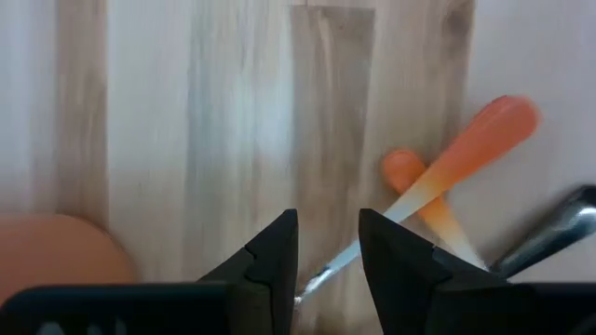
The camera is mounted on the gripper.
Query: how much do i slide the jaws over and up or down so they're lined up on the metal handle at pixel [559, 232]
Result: The move is 10.6 cm to the right and 1.7 cm down.
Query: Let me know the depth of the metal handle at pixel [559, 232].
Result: That's 13.4 cm.
